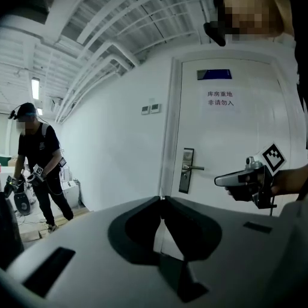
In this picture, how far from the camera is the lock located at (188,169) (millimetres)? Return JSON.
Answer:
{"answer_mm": 611}
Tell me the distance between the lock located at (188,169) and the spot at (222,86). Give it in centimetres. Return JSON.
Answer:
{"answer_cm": 68.9}
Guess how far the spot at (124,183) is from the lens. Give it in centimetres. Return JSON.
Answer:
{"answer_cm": 91.7}
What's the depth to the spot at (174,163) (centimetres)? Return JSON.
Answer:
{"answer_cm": 66.9}
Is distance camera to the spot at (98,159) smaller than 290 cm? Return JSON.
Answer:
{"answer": true}
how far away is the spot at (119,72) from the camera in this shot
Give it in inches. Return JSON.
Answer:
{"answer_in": 40.2}
